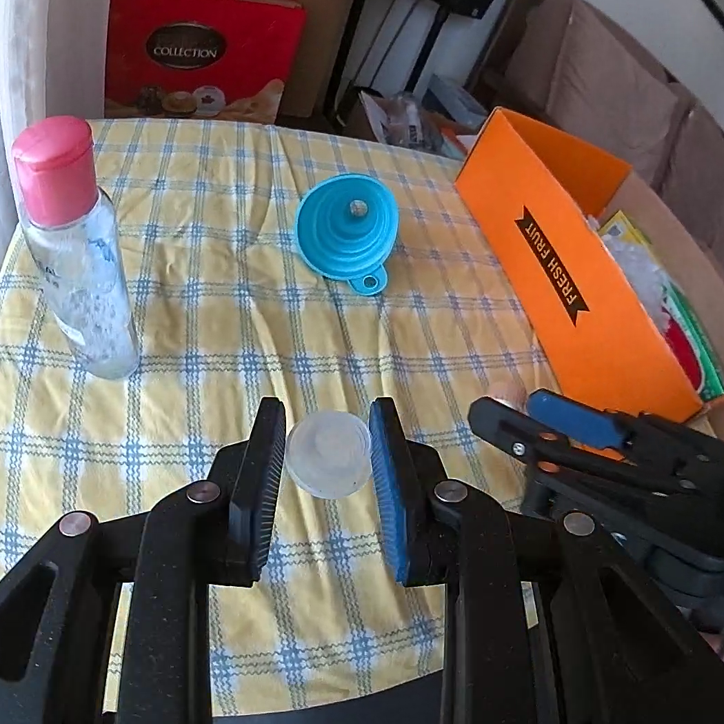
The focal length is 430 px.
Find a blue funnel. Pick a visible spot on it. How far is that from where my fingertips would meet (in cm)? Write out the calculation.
Where the fingertips would meet: pixel (323, 416), depth ~ 13.1 cm
Blue funnel: pixel (345, 225), depth ~ 29.2 cm
Ahead = object depth - fingertip depth = 29.2 - 13.1 = 16.1 cm
Right of the fingertips ~ 1.5 cm
Down from the fingertips ~ -9.0 cm
Distance = sqrt(ahead**2 + right**2 + down**2) = sqrt(16.1**2 + 1.5**2 + (-9.0)**2) = 18.5 cm
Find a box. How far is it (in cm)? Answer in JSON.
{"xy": [529, 182], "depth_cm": 28.5}
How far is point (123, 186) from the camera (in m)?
0.265
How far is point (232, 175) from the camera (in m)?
0.301
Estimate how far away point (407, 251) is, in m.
0.304
